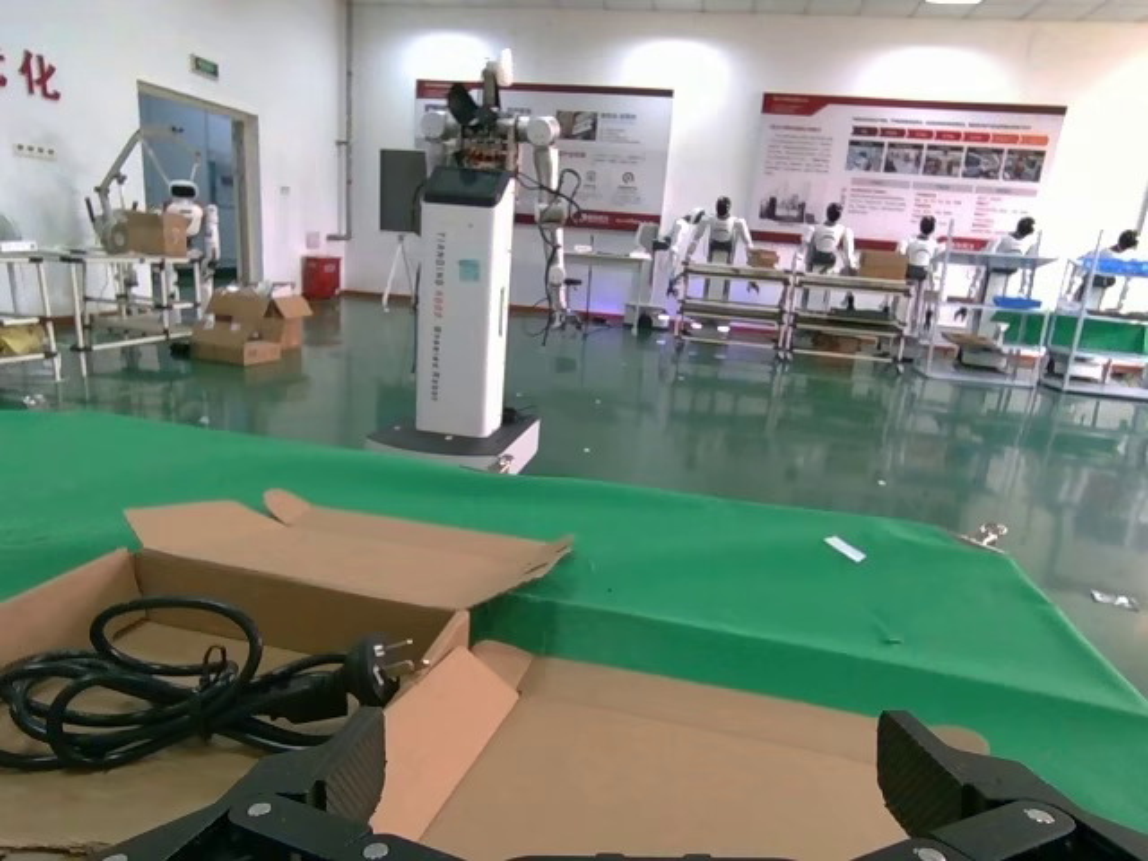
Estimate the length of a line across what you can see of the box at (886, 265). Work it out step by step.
Real span ≈ 37.0 cm
Edge pixels: (859, 263), (907, 267)
Apparent span = √((907 − 859)² + (267 − 263)²) = 48 px
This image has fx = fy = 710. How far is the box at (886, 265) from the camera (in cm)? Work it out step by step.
Distance from the camera = focal length × real span ÷ apparent span = 710 × 37.0 ÷ 48 = 547.3 cm
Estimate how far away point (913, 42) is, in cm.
565.0
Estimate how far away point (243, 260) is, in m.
6.112
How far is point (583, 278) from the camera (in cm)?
643.0
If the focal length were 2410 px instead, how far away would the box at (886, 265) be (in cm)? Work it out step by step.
Distance from the camera = focal length × real span ÷ apparent span = 2410 × 37.0 ÷ 48 = 1857.7 cm
